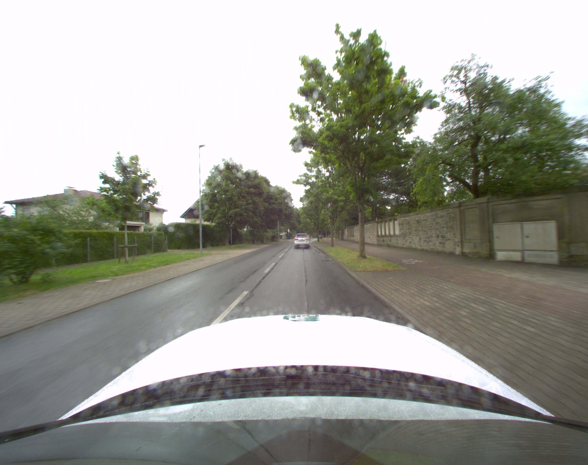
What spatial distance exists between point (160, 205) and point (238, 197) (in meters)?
12.0

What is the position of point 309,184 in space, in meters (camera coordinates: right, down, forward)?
(1.11, -4.44, 21.20)

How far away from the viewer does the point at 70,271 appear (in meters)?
9.83

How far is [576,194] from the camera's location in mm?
7210

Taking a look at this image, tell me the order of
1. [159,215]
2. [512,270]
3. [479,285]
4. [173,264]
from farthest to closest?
[159,215]
[173,264]
[512,270]
[479,285]

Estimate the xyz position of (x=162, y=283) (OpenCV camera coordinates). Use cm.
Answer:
(-441, 168, 716)

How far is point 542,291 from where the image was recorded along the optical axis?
455cm

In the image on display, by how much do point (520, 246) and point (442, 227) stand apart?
12.2ft

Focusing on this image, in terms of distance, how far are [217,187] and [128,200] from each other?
505 inches

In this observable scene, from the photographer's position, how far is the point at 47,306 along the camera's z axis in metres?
4.78

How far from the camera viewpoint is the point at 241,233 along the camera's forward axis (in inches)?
1632

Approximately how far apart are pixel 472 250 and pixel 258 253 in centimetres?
1451

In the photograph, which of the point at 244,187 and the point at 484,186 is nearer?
the point at 484,186

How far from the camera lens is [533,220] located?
7.91m

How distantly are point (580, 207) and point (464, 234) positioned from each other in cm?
341

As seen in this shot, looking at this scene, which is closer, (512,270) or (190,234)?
(512,270)

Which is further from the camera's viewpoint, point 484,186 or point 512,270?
point 484,186

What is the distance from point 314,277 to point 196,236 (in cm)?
2220

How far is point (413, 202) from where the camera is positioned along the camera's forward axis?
26.8 metres

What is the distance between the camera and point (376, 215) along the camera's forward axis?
31.5 m

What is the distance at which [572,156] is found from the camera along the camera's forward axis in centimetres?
716

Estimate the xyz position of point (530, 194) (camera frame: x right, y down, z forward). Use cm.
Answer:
(832, -131, 789)

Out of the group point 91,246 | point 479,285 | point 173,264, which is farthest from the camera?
point 91,246
